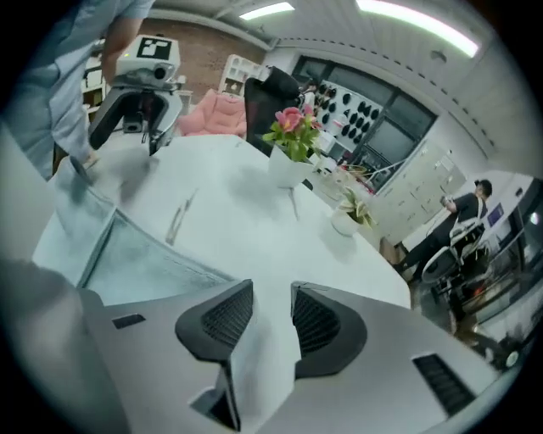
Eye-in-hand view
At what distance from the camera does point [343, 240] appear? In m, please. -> Looks like 0.227 m.
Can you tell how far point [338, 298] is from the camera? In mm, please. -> It's roughly 69 mm from the lens.
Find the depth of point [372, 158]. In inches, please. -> Close to 83.1 in.
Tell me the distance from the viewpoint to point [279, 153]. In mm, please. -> Somewhere near 220 mm.
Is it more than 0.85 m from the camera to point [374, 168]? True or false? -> True
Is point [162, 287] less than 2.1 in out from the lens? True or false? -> False
